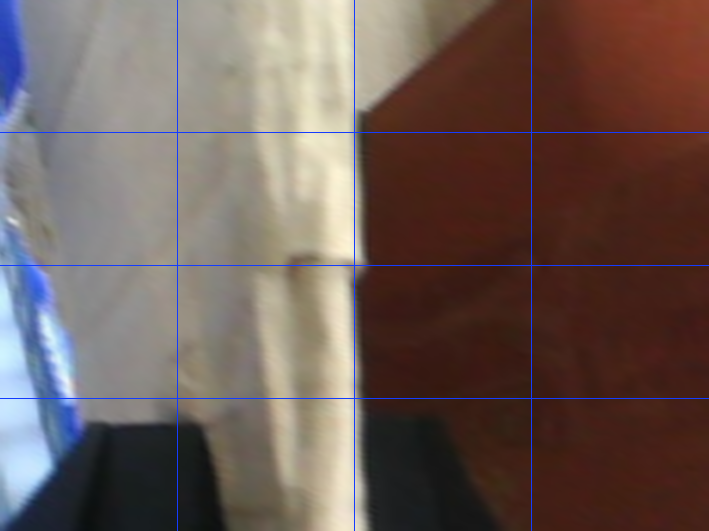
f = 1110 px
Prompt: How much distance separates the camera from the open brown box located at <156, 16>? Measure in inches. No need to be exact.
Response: 4 in

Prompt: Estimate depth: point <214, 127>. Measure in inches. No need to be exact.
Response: 4 in

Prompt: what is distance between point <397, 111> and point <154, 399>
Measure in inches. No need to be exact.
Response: 6 in

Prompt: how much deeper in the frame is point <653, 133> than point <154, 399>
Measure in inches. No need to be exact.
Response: 2 in

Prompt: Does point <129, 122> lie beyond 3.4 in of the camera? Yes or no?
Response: yes

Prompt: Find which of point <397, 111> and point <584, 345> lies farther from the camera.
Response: point <397, 111>

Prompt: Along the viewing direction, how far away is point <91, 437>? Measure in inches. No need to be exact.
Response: 4 in

